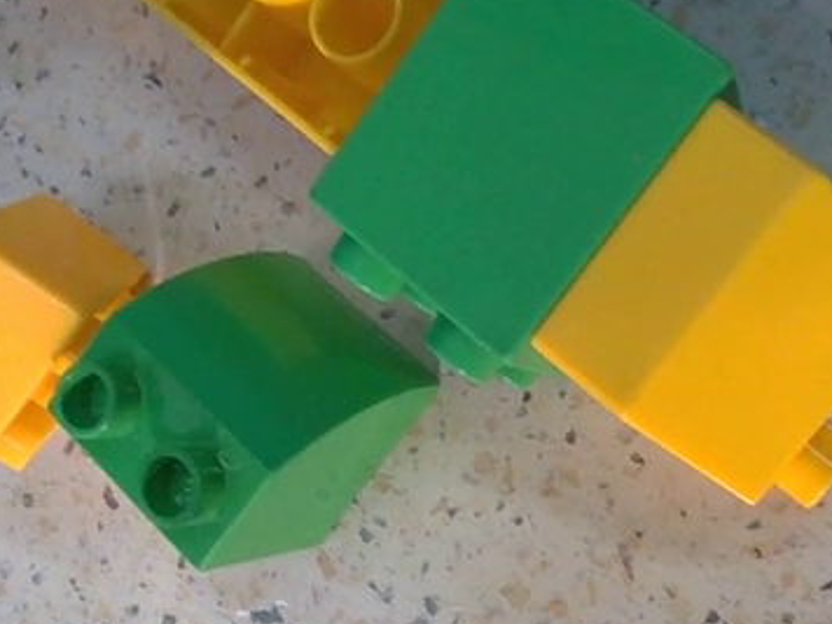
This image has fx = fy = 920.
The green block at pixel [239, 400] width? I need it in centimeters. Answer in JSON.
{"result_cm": 4.0}
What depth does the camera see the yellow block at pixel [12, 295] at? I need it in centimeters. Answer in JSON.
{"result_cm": 11.6}
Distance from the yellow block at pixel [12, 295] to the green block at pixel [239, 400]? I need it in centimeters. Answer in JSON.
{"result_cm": 3.5}
